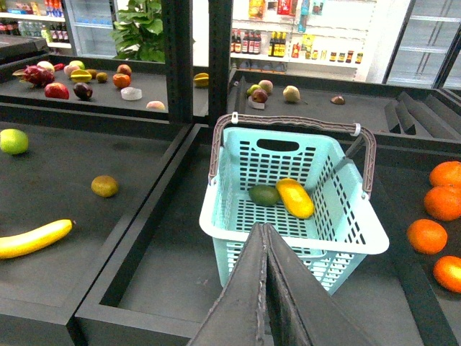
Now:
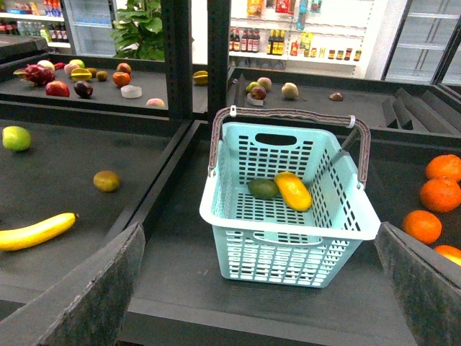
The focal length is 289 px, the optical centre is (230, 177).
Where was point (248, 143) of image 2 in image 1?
[249, 148]
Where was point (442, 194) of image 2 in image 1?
[447, 203]
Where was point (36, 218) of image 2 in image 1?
[32, 224]
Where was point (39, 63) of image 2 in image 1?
[39, 64]
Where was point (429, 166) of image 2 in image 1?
[433, 172]
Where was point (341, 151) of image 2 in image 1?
[344, 159]
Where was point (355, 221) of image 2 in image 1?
[359, 233]
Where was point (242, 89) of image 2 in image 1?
[243, 92]
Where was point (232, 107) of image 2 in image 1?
[234, 114]
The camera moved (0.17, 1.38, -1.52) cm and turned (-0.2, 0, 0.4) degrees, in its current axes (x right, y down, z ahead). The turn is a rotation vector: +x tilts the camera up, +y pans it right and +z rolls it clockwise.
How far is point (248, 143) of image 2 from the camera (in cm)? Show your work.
Same point in image 1: (249, 148)
Lens distortion: small
With the camera's turn undone = (249, 148) rotated by (0.2, 0, -0.4) degrees = (249, 147)
Disparity in y = 147 - 143 = 4 px, too small to triangulate
Depth by eye ≈ 75.5 cm
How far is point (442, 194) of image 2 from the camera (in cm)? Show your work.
Same point in image 1: (447, 203)
Lens distortion: small
With the camera's turn undone = (447, 203) rotated by (0.2, 0, -0.4) degrees = (447, 200)
Disparity in y = 200 - 194 = 6 px, too small to triangulate
Depth by eye ≈ 75.4 cm
